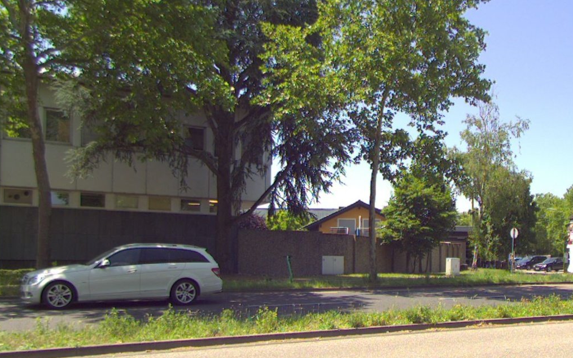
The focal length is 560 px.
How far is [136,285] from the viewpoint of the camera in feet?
43.7

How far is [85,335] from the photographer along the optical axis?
26.1 feet

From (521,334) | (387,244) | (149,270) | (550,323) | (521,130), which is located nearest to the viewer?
(521,334)

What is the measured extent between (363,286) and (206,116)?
1019 cm

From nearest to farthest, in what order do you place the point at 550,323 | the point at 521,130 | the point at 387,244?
1. the point at 550,323
2. the point at 387,244
3. the point at 521,130

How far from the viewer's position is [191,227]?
28353mm

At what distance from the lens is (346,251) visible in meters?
33.9

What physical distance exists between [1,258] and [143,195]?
6499 millimetres

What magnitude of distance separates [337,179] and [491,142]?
76.1 feet

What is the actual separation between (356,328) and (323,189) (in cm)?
1774

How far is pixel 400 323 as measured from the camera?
9613mm

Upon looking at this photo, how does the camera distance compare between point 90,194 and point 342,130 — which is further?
point 90,194

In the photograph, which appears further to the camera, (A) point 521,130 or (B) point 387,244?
(A) point 521,130

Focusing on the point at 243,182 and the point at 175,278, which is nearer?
the point at 175,278

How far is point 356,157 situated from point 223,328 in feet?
46.6

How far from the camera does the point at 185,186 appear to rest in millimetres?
27948

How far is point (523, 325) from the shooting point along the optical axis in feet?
31.8

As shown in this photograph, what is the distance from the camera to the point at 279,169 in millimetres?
25486

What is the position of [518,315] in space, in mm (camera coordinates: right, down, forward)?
(4735, 2655, 10757)

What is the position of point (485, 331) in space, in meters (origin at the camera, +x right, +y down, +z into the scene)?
(3.37, 2.48, 8.96)

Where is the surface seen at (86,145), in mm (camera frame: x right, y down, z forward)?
(-7861, -1199, 23205)

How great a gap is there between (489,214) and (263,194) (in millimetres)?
21605

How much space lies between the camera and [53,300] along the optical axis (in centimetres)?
1380
